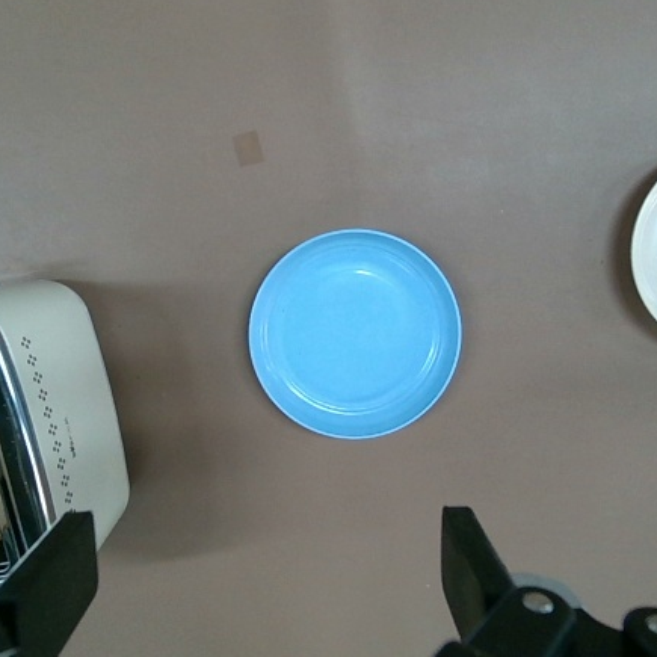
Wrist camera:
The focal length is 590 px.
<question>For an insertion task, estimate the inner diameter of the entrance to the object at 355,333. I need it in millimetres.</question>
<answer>184</answer>
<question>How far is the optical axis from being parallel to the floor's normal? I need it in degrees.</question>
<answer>9</answer>
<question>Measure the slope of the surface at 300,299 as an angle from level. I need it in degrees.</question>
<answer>6</answer>
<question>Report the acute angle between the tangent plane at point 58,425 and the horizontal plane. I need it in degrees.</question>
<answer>88</answer>
